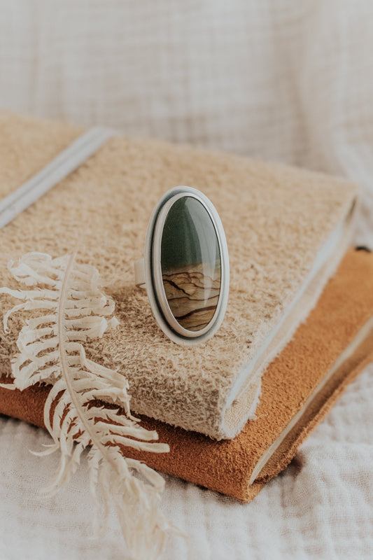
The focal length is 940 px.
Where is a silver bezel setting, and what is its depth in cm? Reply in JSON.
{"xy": [157, 270], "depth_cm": 21.8}
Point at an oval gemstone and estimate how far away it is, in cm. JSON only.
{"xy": [190, 263], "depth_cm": 21.9}
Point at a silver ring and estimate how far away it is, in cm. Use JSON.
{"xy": [186, 266], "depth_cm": 21.8}
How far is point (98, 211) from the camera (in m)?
0.276
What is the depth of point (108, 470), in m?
0.205
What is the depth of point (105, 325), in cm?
22.3
